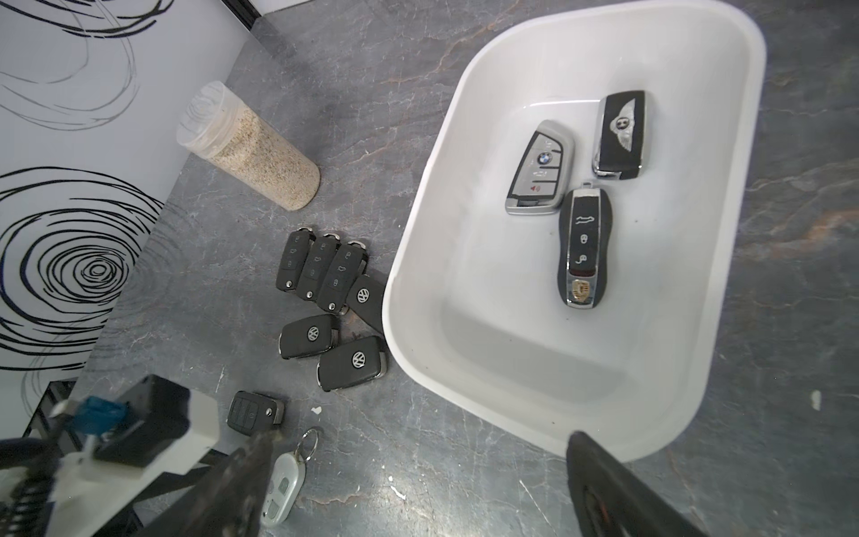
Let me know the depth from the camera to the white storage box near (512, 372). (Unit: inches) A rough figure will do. About 8 inches
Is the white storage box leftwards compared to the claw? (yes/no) No
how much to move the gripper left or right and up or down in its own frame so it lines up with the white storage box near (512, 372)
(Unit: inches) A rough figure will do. 2 inches right and 3 inches down
